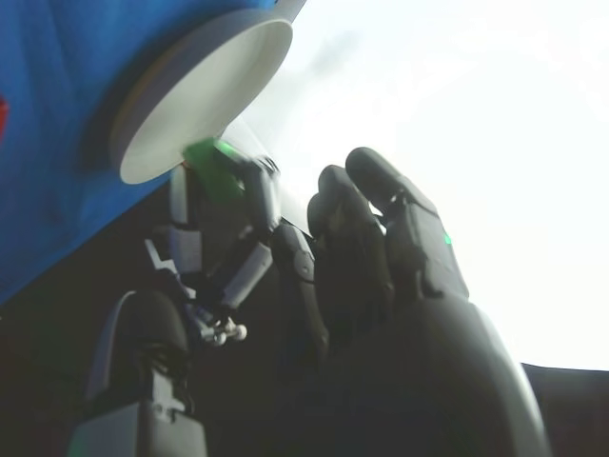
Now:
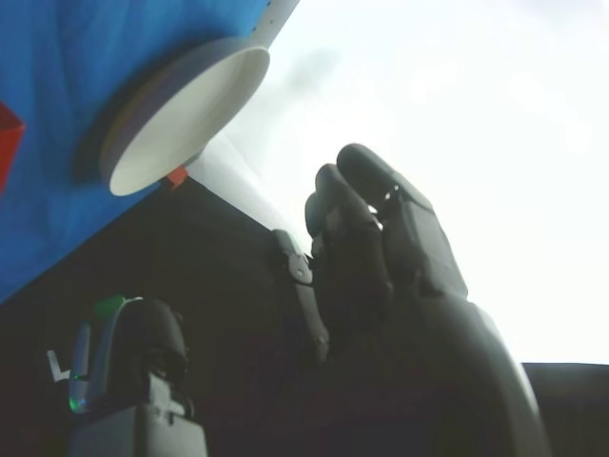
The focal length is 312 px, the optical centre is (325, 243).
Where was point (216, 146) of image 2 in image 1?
[234, 130]
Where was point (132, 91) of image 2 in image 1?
[141, 70]
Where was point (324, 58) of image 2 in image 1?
[351, 35]
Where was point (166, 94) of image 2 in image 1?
[178, 73]
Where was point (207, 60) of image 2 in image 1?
[224, 34]
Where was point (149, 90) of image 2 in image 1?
[159, 69]
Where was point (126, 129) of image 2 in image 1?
[133, 113]
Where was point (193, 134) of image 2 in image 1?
[209, 119]
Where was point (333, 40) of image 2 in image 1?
[363, 14]
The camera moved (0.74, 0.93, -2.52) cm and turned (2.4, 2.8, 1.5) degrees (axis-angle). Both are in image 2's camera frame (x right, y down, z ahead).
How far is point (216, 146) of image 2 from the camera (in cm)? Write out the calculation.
Same point in image 1: (234, 130)
Lens distortion: small
Corrected for the turn = (234, 130) rotated by (-2.4, -2.8, -1.5) degrees = (216, 146)
Shift in x = 216 - 216 = 0 px, too small to triangulate
Depth ≈ 55.3 cm
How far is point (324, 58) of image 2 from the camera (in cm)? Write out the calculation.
Same point in image 1: (351, 35)
Lens distortion: small
Corrected for the turn = (351, 35) rotated by (-2.4, -2.8, -1.5) degrees = (330, 53)
Shift in x = 330 - 324 = 6 px, too small to triangulate
Depth ≈ 37.3 cm
